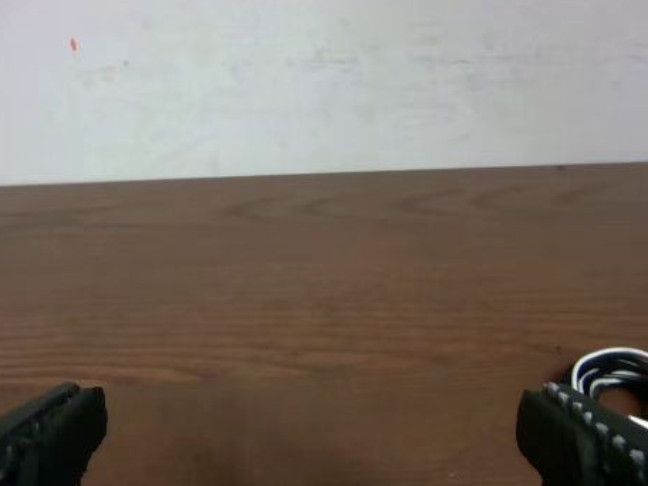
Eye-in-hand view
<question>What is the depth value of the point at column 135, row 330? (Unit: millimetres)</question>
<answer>351 mm</answer>
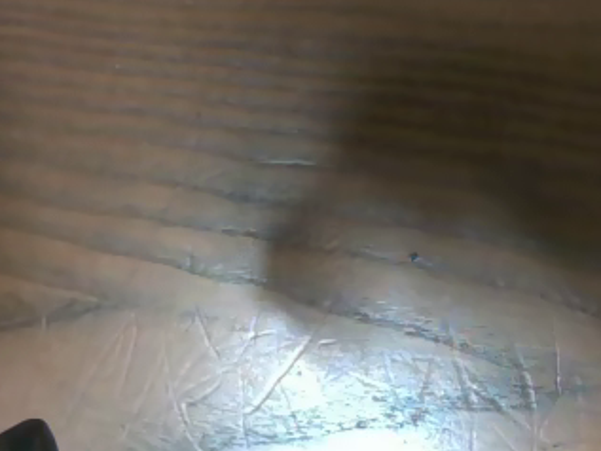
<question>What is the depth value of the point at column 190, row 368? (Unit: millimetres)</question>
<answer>149 mm</answer>
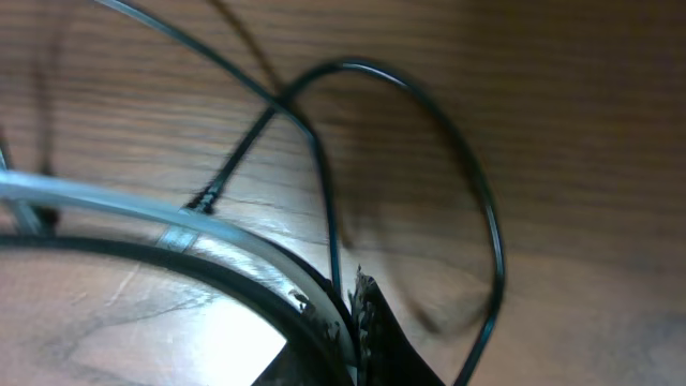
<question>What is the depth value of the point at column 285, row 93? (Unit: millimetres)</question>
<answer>126 mm</answer>
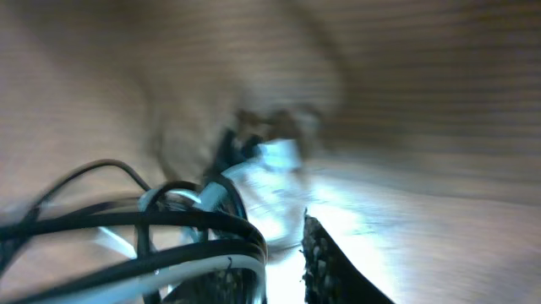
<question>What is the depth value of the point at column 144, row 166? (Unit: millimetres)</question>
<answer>166 mm</answer>
